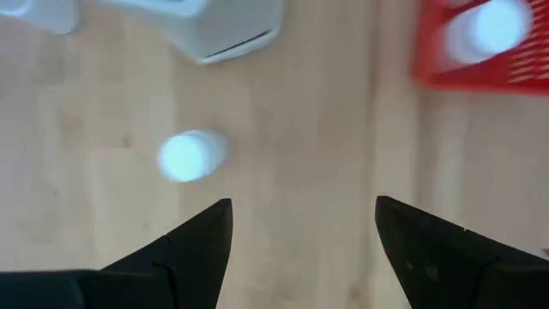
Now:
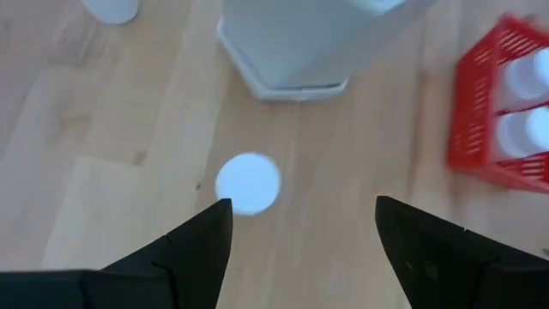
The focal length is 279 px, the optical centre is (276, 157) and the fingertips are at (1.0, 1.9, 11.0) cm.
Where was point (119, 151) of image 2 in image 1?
[111, 139]
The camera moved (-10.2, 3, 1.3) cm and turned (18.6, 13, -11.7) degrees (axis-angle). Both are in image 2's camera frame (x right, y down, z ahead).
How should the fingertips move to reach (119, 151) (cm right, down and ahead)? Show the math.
Same point in image 1: (111, 139)
Lens distortion: small
Corrected for the turn = (111, 139) rotated by (-18.6, -13, 11.7) degrees = (6, 188)
Parallax in x = 6 - 119 = -113 px
Pixels from centre = 6 - 276 = -270 px
Depth = (focal length · move right - pixels from centre · move ahead) / parallax = (279 · (-10.2) - (-270) · 1.3) / (-113) = (-2845.8 - (-351)) / (-113) = -2494.8 / (-113) = 22.1 cm
Right of the camera ≈ -12.6 cm
Down from the camera ≈ -0.5 cm
Offset = (right, down, depth) - fingertips = (-12.6, -0.5, 22.1) - (1.0, 1.9, 11.0) = (-13.6, -2.4, 11.1) cm
Between the fingers? no
